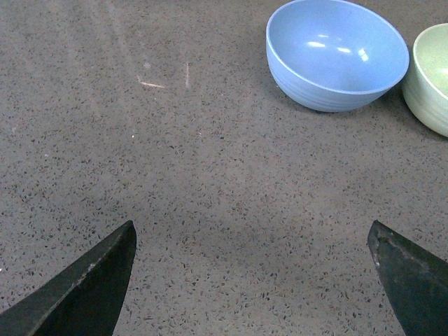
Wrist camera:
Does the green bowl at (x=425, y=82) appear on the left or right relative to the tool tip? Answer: Looks like right.
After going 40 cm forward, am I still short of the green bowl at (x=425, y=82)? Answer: no
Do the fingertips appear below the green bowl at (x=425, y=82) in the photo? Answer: Yes.
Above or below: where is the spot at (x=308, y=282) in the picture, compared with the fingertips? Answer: The spot at (x=308, y=282) appears below the fingertips in the picture.
